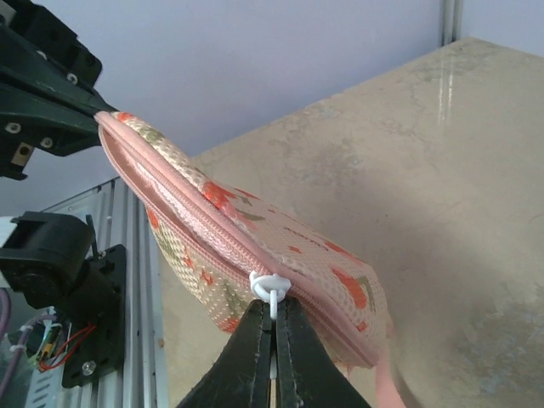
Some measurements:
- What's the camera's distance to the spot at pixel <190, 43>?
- about 56.3 cm
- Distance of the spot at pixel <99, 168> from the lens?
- about 65.5 cm
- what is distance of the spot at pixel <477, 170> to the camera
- about 42.2 cm
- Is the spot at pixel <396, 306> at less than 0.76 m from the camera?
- yes
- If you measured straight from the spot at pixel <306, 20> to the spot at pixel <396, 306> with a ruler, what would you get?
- about 51.5 cm
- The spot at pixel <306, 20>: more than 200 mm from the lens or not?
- yes
